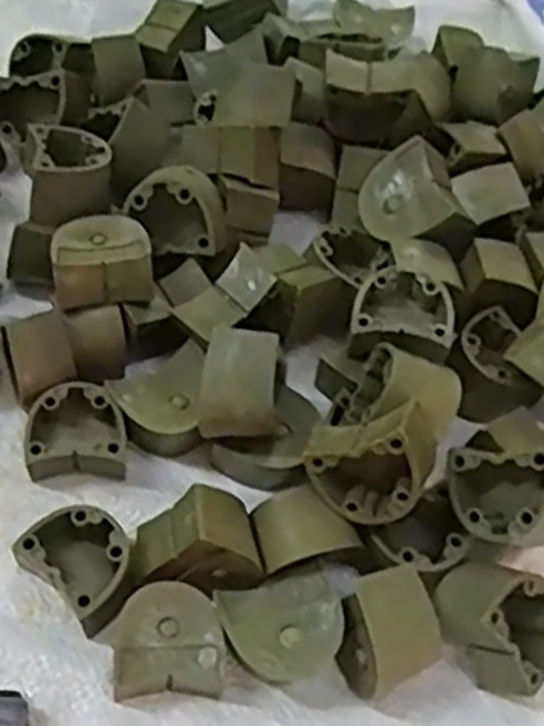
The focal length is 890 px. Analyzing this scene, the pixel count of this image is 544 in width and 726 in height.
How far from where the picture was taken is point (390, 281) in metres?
0.43

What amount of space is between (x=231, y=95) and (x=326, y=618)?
10.57 inches

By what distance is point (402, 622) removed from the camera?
0.35 meters

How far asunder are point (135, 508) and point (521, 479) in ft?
0.56

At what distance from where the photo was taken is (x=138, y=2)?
1.896ft

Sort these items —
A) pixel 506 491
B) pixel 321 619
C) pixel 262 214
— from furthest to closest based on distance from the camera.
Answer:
pixel 262 214, pixel 506 491, pixel 321 619

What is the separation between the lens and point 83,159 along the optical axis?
0.43m

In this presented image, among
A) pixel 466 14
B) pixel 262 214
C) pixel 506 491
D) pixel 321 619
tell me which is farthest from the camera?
pixel 466 14

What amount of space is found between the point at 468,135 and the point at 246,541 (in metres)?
0.26

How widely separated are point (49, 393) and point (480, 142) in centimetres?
26.2

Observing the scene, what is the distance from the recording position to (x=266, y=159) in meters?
0.46

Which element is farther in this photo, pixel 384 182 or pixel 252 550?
pixel 384 182

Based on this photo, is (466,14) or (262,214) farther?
(466,14)

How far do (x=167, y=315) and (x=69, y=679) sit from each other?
16.9 cm

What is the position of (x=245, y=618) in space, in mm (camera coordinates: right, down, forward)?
(-11, 103, 356)

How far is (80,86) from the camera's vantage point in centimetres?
48.5

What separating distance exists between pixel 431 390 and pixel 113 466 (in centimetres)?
14.7

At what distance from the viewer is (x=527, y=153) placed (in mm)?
510

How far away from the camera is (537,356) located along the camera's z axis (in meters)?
0.41

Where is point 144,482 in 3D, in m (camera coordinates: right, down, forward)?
(-0.060, 0.056, 0.412)

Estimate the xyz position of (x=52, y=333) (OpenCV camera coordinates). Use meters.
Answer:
(-0.098, -0.013, 0.396)

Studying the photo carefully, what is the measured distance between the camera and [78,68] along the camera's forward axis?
0.50 m

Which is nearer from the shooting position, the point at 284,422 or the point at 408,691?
the point at 408,691
